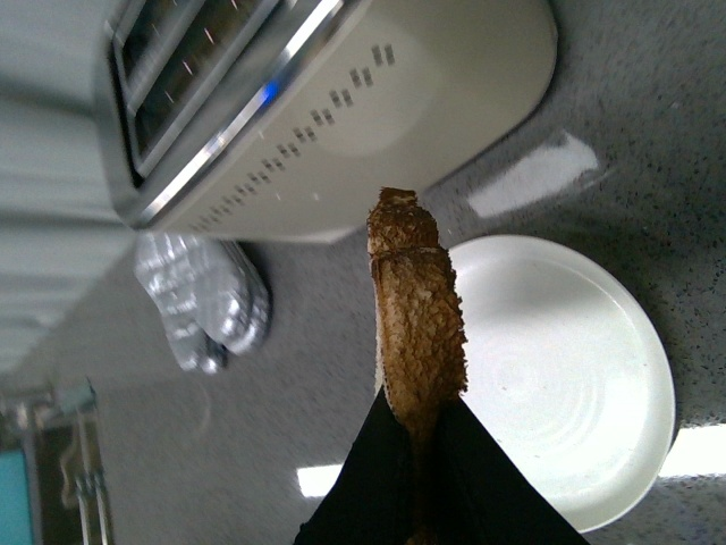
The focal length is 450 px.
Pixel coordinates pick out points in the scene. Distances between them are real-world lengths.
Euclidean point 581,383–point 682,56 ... 0.185 m.
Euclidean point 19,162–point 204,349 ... 0.257 m.
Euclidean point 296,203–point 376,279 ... 0.204 m.
